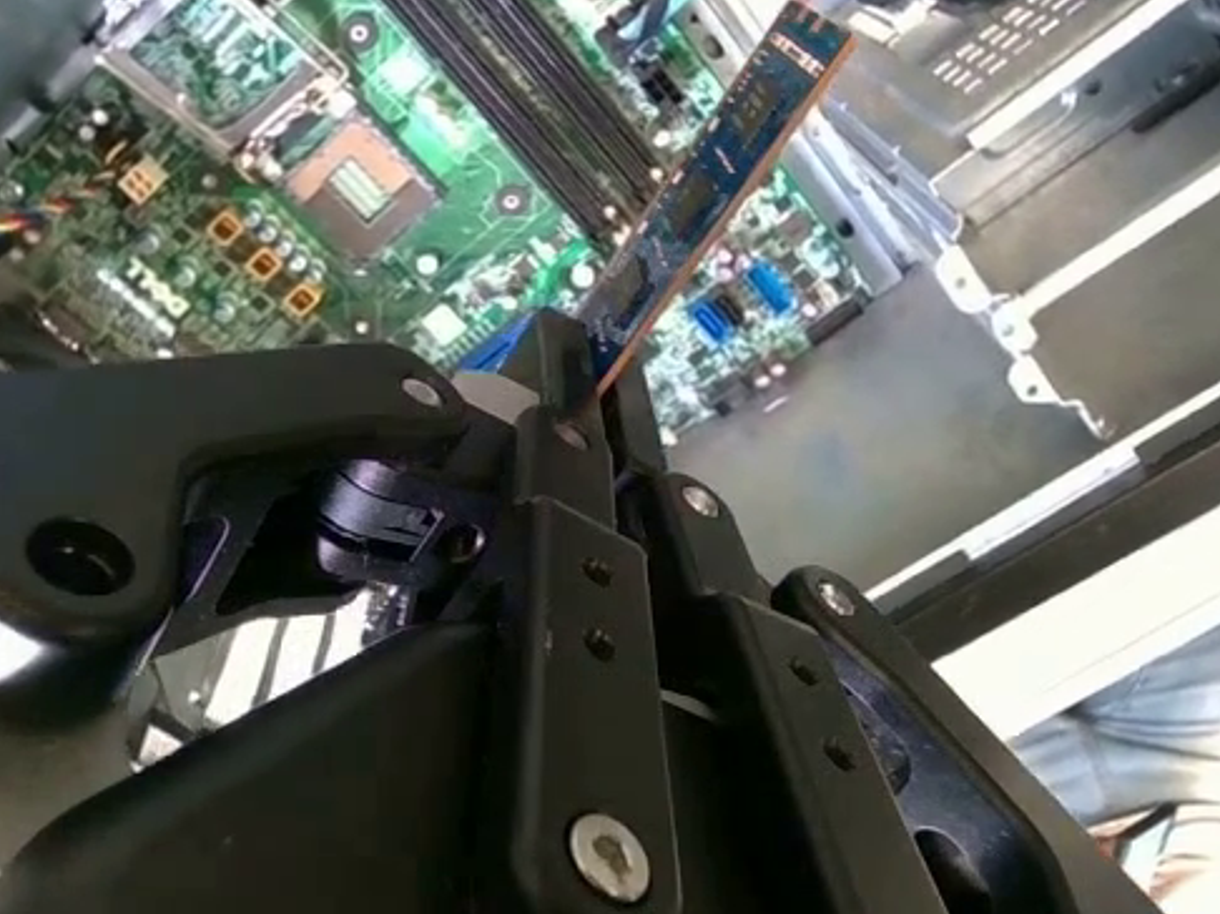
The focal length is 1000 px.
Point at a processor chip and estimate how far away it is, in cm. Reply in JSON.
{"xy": [362, 187], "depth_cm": 35.1}
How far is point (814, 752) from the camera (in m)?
0.080
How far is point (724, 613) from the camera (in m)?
0.097
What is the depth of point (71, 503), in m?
0.072
